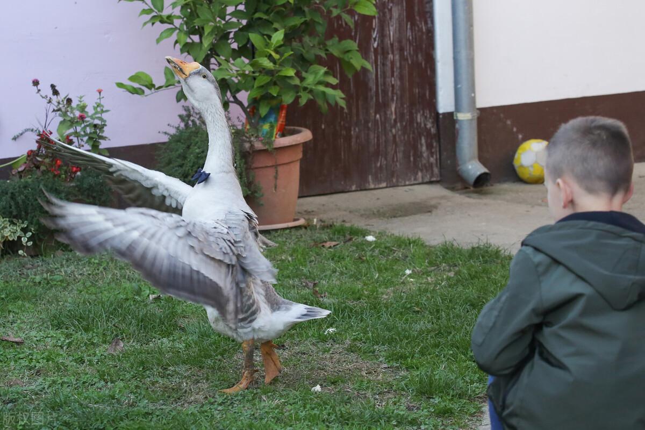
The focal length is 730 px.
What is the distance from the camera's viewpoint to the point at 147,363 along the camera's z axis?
3857 mm

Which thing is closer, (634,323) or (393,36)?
(634,323)

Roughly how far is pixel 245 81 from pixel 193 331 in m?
2.37

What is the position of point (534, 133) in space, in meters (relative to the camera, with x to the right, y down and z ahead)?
(2.33, -0.90, 8.05)

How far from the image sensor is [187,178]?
5.85 metres

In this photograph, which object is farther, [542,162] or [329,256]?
[542,162]

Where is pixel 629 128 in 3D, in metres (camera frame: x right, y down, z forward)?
(3.46, -0.98, 8.25)

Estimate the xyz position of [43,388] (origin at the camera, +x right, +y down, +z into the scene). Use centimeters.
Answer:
(-138, 86, 362)

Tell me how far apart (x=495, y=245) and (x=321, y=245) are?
4.49 ft

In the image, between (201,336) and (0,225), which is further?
(0,225)

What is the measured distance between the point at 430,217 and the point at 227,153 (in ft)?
11.4

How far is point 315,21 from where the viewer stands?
6203 mm

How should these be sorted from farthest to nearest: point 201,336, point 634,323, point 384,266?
1. point 384,266
2. point 201,336
3. point 634,323

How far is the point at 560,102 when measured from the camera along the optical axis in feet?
26.3

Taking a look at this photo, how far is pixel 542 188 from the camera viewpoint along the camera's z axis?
7664 mm

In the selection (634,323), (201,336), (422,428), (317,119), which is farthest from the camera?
(317,119)

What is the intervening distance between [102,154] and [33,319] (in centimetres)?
193

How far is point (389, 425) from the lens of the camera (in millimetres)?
3180

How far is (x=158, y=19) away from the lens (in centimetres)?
582

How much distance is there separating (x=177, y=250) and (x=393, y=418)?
122 centimetres

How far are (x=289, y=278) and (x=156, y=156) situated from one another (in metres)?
2.03

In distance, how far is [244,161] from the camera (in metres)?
6.01

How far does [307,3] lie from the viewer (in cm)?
605
